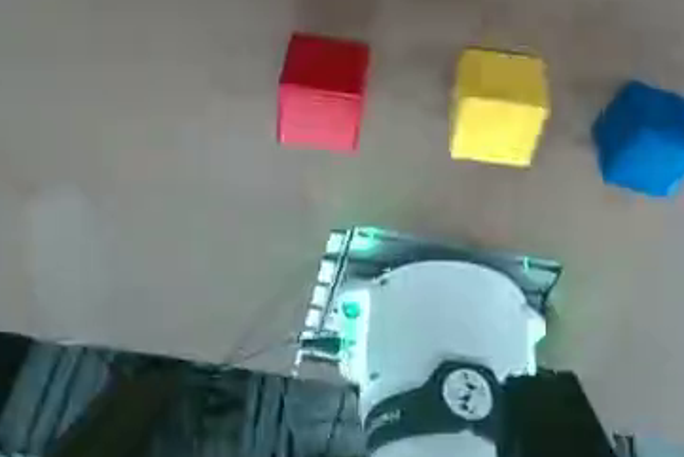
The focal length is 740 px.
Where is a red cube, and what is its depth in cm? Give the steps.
Location: (324, 93)
Opposite edges: (314, 146), (329, 39)
Size in the image = √((329 − 314)² + (146 − 39)²) = 108 px
Physical size ≈ 6.5 cm
Depth = focal length × physical size ÷ size in the image = 740 × 6.5 ÷ 108 = 44.5 cm
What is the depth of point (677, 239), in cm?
56.6
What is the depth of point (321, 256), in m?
0.601
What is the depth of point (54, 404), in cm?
141.6
